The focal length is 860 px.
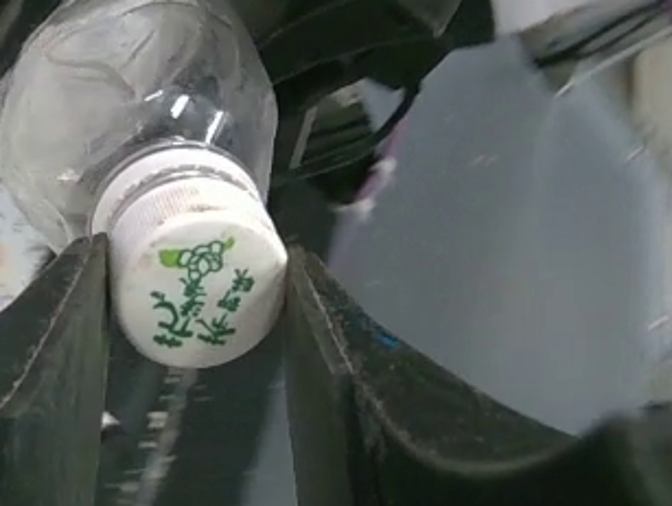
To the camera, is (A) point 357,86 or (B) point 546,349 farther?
(B) point 546,349

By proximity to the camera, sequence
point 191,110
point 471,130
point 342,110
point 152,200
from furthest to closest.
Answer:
point 471,130, point 342,110, point 191,110, point 152,200

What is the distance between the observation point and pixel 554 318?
2.217ft

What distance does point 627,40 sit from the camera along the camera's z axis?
75.7 cm

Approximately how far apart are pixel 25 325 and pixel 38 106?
0.08 metres

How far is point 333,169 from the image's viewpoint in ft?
1.66

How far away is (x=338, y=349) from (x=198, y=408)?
0.30 metres

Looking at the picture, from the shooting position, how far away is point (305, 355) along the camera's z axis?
0.12 metres

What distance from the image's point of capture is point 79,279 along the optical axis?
12.1 cm

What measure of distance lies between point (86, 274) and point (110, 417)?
25.0cm

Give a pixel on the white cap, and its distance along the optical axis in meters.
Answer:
(198, 288), 0.136 meters

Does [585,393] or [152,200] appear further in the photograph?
[585,393]

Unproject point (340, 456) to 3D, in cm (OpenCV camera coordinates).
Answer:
(0.0, 2.1, 9.2)

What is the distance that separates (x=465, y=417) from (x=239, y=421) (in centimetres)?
33.8

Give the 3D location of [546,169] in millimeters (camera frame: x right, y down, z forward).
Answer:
(167, -69, 721)

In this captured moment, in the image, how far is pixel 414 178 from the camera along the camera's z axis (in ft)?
1.88

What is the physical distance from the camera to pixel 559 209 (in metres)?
0.72

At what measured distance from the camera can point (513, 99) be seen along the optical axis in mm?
705
